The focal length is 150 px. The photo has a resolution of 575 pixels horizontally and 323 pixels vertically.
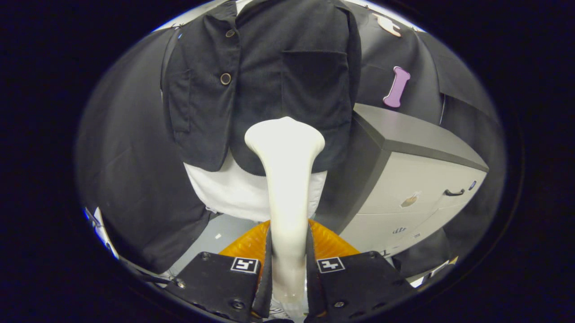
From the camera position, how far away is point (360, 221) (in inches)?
9.18

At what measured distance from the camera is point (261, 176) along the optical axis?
26.4 cm

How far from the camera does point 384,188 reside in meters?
0.178

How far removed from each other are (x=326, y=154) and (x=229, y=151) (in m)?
0.174

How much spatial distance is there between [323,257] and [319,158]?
0.619ft

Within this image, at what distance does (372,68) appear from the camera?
0.466 meters

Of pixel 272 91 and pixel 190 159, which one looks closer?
pixel 272 91

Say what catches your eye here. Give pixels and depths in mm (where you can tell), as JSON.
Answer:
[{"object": "jacket", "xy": [265, 85], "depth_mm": 188}, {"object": "grey drawer cabinet", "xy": [418, 188]}, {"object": "white shirt", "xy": [229, 190], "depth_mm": 290}, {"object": "steamer", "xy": [285, 179], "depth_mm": 124}]

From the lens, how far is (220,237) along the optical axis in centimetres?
101.9

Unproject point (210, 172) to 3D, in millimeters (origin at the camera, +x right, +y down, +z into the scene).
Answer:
(-169, 23, 270)

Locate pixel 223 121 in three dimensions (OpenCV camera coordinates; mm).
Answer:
(-114, -79, 212)

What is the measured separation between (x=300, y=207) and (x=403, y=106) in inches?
35.58

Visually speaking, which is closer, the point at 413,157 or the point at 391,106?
the point at 413,157

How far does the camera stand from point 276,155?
0.132 m

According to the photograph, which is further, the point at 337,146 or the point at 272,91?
the point at 337,146

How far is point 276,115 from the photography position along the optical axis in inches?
8.30

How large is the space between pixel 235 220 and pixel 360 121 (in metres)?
1.377

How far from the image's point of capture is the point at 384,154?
14.9 centimetres
